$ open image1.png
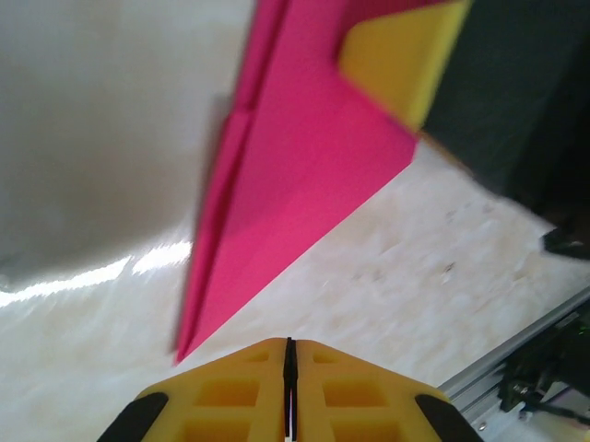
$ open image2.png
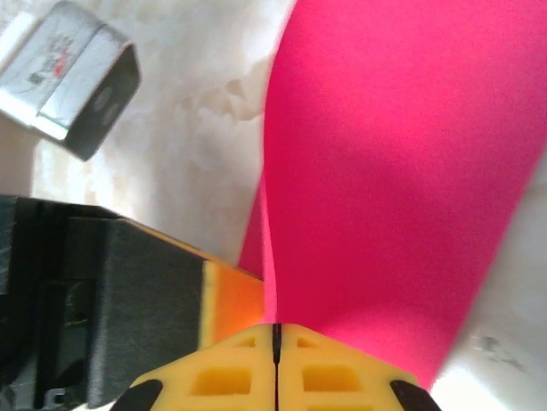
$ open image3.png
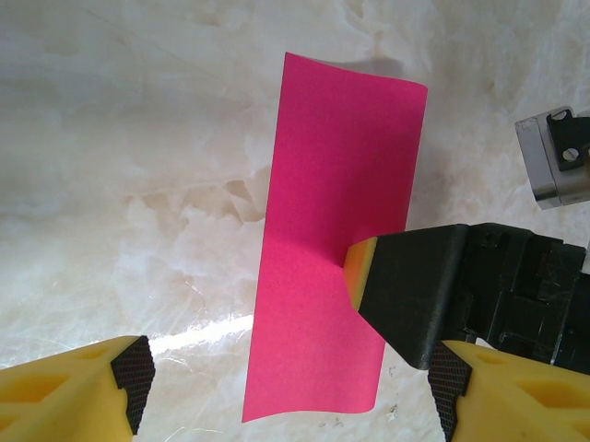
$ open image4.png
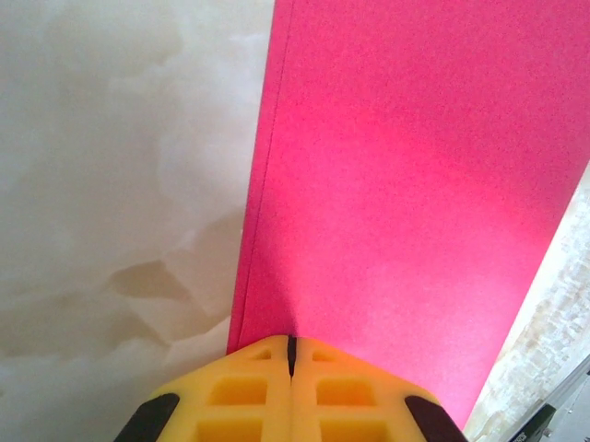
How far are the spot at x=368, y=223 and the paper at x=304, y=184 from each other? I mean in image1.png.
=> 4.5 cm
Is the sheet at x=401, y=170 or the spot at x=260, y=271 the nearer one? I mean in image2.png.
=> The sheet at x=401, y=170
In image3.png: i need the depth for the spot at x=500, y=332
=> 13.7 cm
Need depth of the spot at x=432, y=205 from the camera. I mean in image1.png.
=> 19.1 cm
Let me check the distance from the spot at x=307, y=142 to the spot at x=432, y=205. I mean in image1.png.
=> 9.1 cm
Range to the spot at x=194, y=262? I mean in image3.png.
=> 16.1 cm
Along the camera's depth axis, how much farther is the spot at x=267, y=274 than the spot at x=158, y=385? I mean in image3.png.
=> 2.5 cm
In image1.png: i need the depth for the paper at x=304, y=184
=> 14.1 cm
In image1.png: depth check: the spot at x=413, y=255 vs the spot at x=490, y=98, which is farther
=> The spot at x=413, y=255
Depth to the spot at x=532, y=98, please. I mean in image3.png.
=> 33.0 cm
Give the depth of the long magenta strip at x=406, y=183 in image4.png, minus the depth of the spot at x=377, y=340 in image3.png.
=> -15.7 cm
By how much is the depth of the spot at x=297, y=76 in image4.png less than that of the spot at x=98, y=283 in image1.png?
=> 4.7 cm
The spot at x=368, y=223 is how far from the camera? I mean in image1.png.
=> 16.9 cm
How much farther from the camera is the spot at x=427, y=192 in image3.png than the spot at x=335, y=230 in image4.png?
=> 17.0 cm
